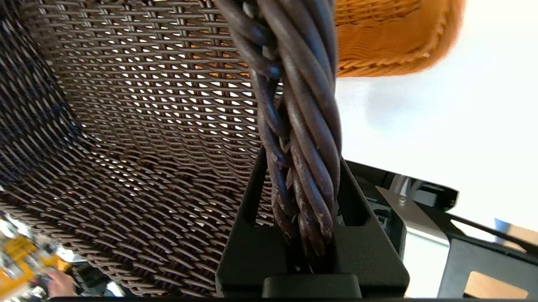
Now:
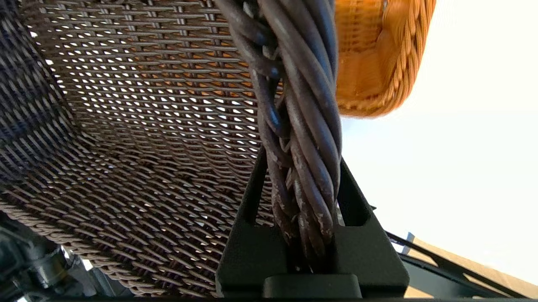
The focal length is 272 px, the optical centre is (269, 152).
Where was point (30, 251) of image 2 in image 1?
hidden
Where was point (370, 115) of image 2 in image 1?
[414, 69]
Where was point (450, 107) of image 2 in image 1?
[523, 62]
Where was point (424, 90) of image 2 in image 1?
[487, 49]
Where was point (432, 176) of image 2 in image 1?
[510, 145]
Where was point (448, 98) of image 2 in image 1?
[519, 53]
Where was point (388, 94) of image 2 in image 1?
[433, 44]
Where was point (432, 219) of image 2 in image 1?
[517, 198]
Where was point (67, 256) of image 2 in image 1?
hidden
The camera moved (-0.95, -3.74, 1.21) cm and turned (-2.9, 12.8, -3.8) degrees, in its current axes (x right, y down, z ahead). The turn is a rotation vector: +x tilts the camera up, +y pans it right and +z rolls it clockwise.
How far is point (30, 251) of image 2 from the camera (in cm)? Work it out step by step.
Same point in image 1: hidden, so can't triangulate
Depth ≈ 41.6 cm
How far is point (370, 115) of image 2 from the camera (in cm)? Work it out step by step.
Same point in image 1: (414, 69)
Lens distortion: small
Without the rotation = (414, 69) rotated by (2.9, -12.8, 3.8) degrees = (350, 69)
Shift in y = 69 − 115 = -46 px
Pixels from centre = 69 − 152 = -83 px
Depth = (focal length × move down − pixels from centre × move ahead) ÷ shift = (272 × (-3.74) − (-83) × 1.21) ÷ (-46) = (-1017.28 − (-100.43)) ÷ (-46) = -916.85 ÷ (-46) = 19.9 cm
